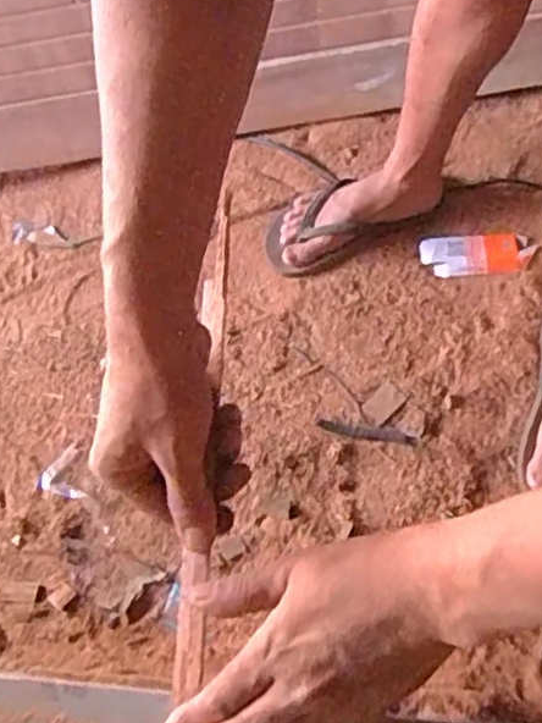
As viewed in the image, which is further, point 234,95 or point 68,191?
point 68,191

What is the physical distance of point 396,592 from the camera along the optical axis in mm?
380

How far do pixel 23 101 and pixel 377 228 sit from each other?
57.1cm

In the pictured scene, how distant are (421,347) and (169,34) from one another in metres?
0.724

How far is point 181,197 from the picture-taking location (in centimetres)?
41.0

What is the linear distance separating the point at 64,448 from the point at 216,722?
0.700 m

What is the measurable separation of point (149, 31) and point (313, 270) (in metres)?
0.724

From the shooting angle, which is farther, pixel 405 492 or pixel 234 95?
pixel 405 492

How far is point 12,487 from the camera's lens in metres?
1.038

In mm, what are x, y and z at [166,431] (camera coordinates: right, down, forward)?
(-55, 37, 406)

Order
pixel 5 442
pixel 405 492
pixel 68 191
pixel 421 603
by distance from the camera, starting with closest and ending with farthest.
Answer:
pixel 421 603 < pixel 405 492 < pixel 5 442 < pixel 68 191

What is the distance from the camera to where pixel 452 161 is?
1.145 m

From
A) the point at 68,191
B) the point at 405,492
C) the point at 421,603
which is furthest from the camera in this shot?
the point at 68,191

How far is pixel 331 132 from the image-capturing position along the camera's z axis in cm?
117.7

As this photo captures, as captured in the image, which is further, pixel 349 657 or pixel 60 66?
pixel 60 66

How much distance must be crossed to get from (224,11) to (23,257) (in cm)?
87.2

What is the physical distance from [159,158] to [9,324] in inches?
31.95

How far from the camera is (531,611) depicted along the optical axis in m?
0.338

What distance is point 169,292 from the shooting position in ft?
1.364

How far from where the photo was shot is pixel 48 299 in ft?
3.740

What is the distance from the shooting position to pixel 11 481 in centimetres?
104.1

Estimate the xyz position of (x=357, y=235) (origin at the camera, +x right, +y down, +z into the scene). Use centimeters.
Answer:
(12.3, -18.0, 108.4)

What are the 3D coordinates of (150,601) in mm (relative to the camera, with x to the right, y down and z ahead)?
(-147, 293, 954)
